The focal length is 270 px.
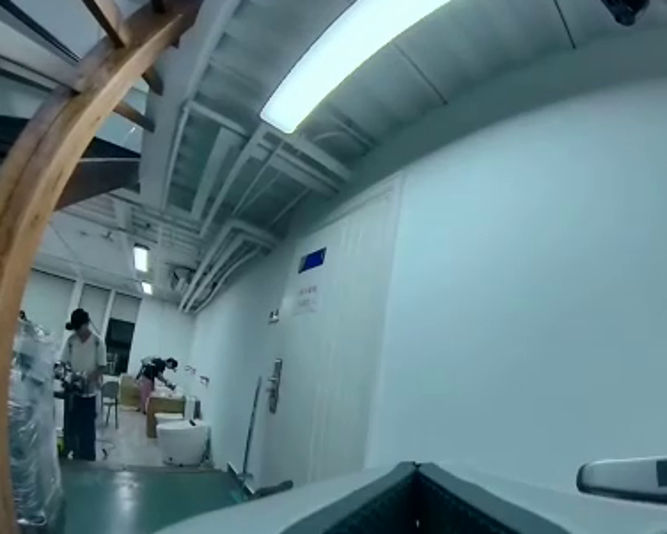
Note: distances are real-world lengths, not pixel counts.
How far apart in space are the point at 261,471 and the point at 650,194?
238.6cm

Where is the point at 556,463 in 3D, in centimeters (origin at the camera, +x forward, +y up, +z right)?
(38.3, -47.1, 52.8)

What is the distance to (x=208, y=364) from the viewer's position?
3.87 m

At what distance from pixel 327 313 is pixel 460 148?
105.7 centimetres

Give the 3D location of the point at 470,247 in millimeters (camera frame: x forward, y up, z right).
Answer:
(885, 88, 478)

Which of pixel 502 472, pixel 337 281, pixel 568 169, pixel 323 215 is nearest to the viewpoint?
pixel 502 472

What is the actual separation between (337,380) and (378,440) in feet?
1.23

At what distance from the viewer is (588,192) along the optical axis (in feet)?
1.95

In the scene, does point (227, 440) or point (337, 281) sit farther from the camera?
point (227, 440)

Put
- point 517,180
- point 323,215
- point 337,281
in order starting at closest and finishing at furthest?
point 517,180
point 337,281
point 323,215

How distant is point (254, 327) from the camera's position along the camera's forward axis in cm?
248.7

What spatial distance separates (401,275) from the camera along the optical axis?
111.7 cm

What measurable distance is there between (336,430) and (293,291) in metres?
1.02

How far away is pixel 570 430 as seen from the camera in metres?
0.40

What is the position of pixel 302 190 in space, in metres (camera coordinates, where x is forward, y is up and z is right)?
(2.287, 0.614, -0.258)

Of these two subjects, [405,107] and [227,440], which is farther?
[227,440]

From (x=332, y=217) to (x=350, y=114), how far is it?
656 mm

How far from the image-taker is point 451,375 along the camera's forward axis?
2.443 ft

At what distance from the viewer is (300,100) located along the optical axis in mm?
1293

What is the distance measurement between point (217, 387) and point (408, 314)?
3.02 m

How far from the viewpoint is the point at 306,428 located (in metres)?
1.27

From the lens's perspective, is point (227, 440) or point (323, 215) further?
point (227, 440)

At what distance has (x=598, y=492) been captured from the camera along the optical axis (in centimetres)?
7.0
